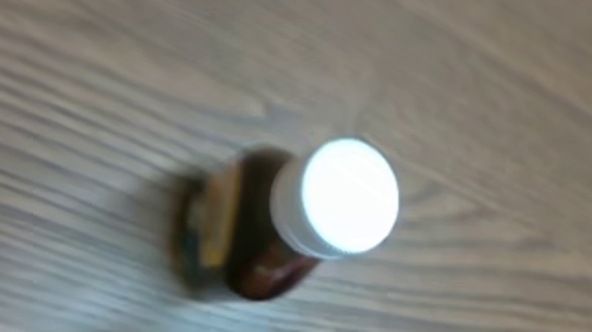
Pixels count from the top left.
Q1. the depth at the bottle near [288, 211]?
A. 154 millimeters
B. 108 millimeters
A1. A

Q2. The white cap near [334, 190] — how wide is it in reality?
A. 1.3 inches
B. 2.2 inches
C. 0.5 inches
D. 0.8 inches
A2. A

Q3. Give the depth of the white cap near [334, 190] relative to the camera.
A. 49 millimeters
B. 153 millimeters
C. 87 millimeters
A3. B

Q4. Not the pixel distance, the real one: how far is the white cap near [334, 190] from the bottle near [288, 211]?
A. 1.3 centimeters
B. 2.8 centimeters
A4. A

